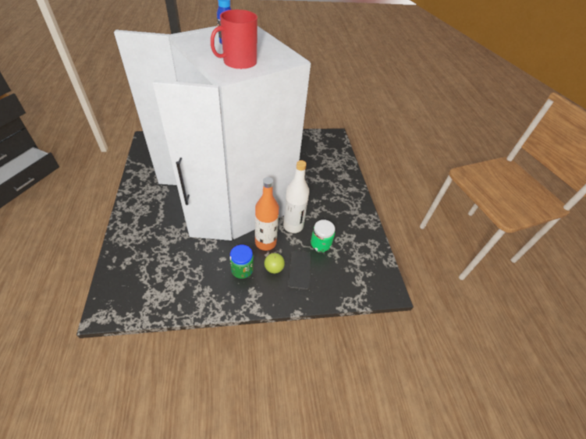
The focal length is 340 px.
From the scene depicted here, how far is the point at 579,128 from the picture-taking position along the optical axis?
61.46 inches

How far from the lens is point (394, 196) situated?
2314 millimetres

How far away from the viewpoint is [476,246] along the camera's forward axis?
2089 mm

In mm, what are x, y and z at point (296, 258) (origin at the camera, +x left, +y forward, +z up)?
(-13, 1188, -135)

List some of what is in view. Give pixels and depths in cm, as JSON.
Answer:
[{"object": "bottle", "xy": [266, 217], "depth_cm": 107.6}, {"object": "jar", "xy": [242, 261], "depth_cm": 105.9}]

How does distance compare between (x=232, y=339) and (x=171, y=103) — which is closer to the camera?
(x=171, y=103)

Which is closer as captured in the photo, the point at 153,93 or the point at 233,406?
the point at 153,93

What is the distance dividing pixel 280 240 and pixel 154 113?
0.611 m

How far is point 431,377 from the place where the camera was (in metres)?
1.572

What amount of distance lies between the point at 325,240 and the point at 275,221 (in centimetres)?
18.6

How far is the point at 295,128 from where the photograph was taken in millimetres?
1030

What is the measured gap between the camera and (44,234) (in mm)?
1894

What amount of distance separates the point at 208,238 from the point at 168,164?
33.7 centimetres

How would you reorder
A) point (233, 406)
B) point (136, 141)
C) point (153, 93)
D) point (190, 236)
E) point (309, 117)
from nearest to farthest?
point (153, 93) < point (190, 236) < point (233, 406) < point (136, 141) < point (309, 117)

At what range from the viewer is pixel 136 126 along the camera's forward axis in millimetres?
2593

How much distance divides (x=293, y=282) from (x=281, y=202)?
0.988ft

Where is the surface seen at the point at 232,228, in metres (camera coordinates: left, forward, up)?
(0.212, 1.190, -0.030)

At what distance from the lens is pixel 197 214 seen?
1121mm
